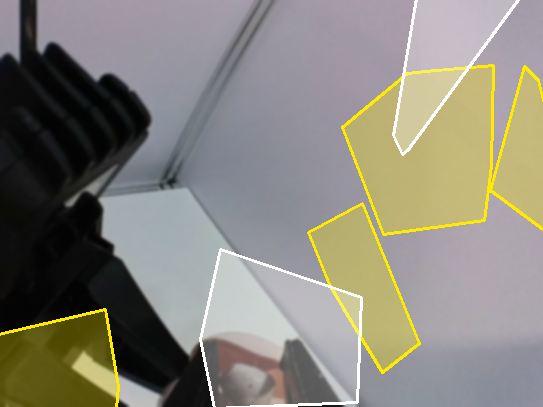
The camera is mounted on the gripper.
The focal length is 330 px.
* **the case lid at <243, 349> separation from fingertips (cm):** 0.3
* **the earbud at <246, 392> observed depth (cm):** 8.1
